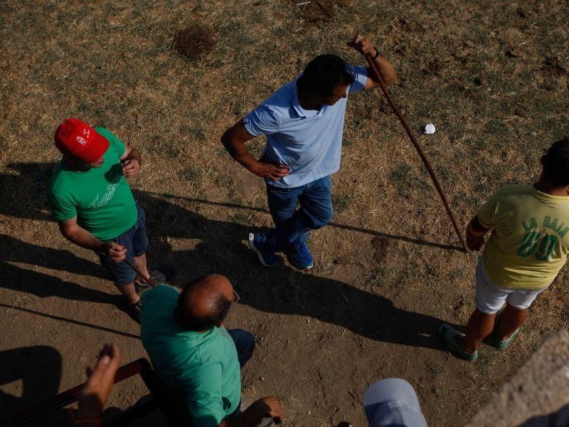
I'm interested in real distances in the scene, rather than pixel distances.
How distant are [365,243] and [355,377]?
1436 millimetres

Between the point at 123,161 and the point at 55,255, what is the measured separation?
1931mm

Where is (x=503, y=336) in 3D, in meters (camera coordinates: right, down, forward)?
(1.99, 1.12, 4.52)

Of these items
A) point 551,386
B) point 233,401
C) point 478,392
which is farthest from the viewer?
point 478,392

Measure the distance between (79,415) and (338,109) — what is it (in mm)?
2701

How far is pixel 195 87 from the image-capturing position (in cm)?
664

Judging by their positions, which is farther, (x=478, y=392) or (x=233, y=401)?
(x=478, y=392)

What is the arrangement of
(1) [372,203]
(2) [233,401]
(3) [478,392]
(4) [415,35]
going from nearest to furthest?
(2) [233,401] < (3) [478,392] < (1) [372,203] < (4) [415,35]

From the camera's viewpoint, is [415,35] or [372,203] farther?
[415,35]

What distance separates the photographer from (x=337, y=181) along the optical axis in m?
5.82

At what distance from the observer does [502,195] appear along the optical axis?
343 centimetres

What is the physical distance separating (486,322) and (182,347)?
2.59 meters

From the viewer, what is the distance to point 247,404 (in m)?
4.48

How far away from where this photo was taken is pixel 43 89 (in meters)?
6.73

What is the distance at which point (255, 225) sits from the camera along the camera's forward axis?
558 cm

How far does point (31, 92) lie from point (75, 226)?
12.3 ft

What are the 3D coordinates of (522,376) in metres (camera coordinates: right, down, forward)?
(1.02, 0.70, 2.14)

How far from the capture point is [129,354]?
4.83 metres

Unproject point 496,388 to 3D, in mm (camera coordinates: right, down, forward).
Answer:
(1912, 1584, 4511)

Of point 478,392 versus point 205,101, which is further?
point 205,101

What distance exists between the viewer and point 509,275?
3634mm

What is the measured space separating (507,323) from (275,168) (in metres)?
2.42

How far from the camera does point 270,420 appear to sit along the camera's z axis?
3.53 metres
